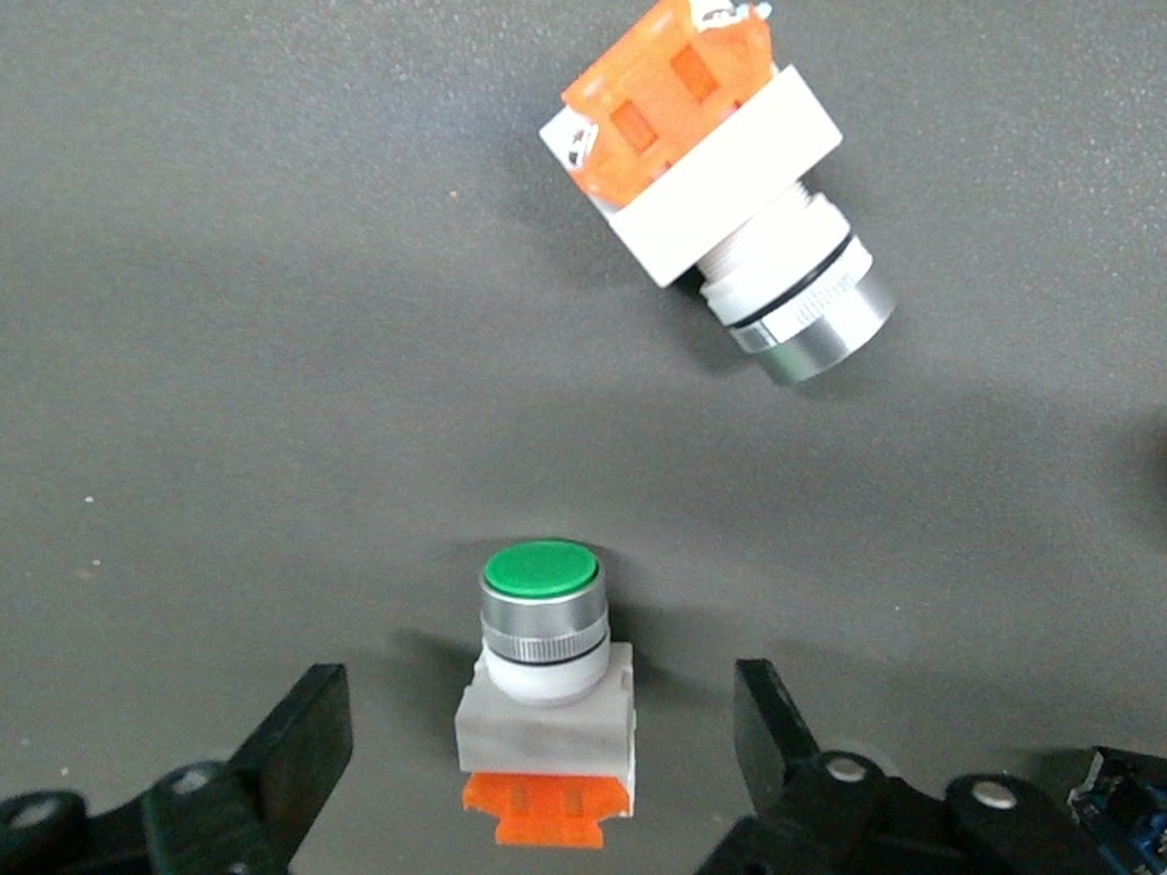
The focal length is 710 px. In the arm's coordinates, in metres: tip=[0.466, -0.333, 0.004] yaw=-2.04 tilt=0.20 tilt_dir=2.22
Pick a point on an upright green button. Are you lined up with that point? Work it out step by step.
Upright green button: pixel (546, 693)
Spot straight below the gripper: (544, 712)
Gap right in the picture ≈ 0.003 m
Gap up in the picture ≈ 0.015 m
Picture right, in the arm's axes = (cos(yaw), sin(yaw)) = (cos(-2.04), sin(-2.04)) = (-0.452, -0.892)
Picture up, in the arm's axes = (-sin(yaw), cos(yaw)) = (0.892, -0.452)
Move = gap right * picture right + gap up * picture up = 0.003 * (-0.452, -0.892) + 0.015 * (0.892, -0.452) = (0.012, -0.009) m
New position = tip + move = (0.466, -0.333) + (0.012, -0.009) = (0.478, -0.342) m
Distance to move = sqrt(0.012^2 + (-0.009)^2) = 0.015 m
Lined up (within 0.02 m)? 0.015 < 0.02, so yes
